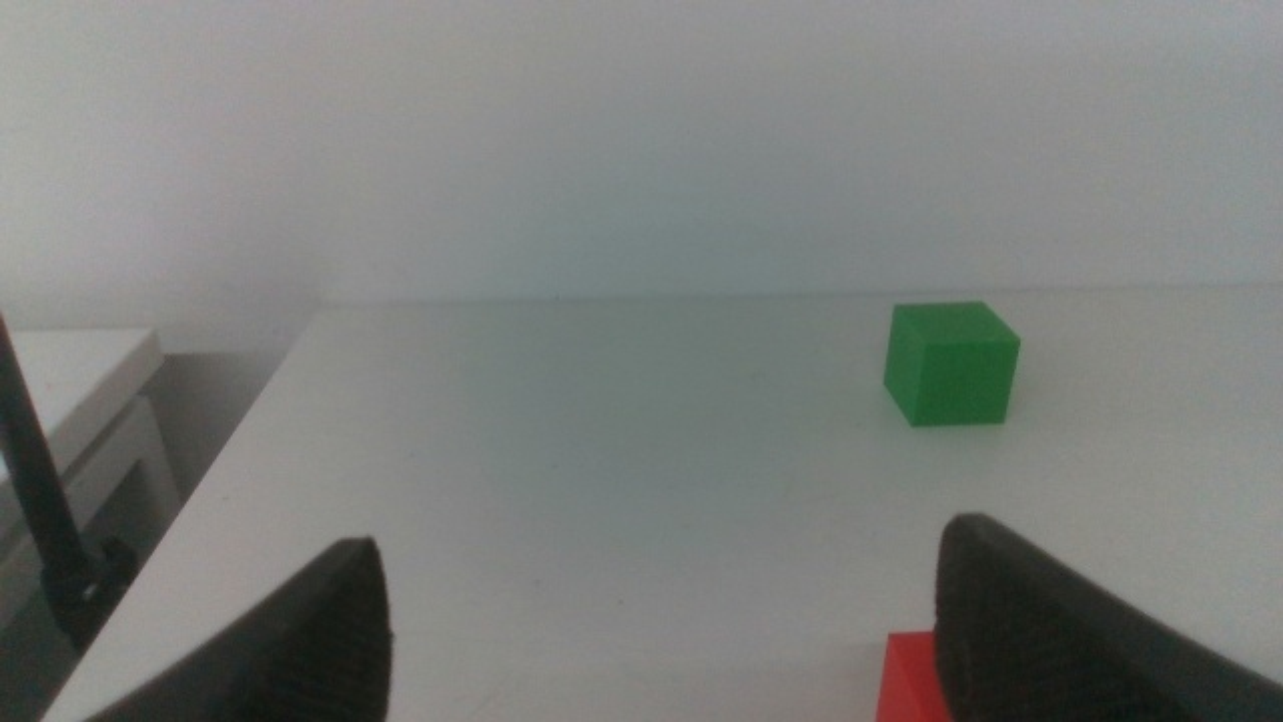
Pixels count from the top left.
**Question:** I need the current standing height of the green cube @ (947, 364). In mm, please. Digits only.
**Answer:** 54

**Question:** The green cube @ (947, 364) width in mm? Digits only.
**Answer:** 70

